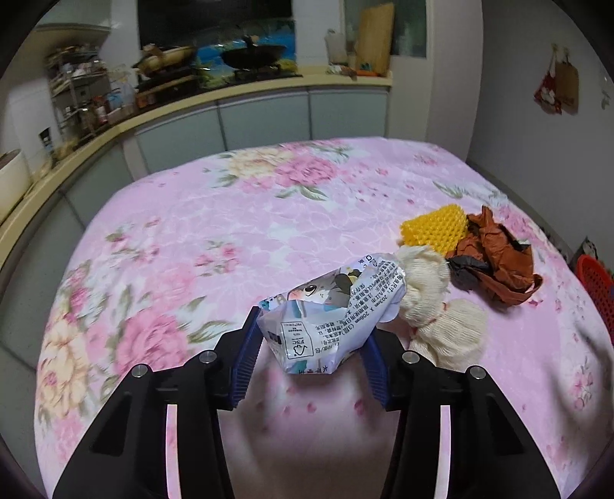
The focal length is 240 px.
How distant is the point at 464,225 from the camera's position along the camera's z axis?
0.177m

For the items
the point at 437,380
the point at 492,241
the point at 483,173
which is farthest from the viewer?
the point at 483,173

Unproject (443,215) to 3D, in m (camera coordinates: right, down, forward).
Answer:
(0.123, -0.035, 0.186)

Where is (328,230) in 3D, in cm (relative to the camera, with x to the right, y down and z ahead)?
(2.0, -2.3, 21.7)

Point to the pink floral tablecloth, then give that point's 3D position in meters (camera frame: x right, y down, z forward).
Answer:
[229, 238], at (-0.072, -0.016, 0.213)

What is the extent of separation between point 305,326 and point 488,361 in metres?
0.143

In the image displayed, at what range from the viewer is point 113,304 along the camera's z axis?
158mm

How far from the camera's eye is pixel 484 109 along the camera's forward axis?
4.524ft

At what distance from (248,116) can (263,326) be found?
927 mm

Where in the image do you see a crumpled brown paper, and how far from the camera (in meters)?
(494,257), 0.134 meters

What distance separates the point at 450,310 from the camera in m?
0.110

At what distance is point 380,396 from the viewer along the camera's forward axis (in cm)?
6.9

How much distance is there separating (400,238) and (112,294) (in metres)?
0.278

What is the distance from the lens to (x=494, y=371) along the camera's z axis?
0.113 metres

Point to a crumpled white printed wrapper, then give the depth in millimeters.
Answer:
(330, 307), 92 millimeters

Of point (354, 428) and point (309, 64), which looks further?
point (309, 64)

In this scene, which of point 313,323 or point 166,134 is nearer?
point 313,323

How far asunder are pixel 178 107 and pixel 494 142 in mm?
2368

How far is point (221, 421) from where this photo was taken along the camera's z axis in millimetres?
107

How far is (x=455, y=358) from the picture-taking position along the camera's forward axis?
103 mm
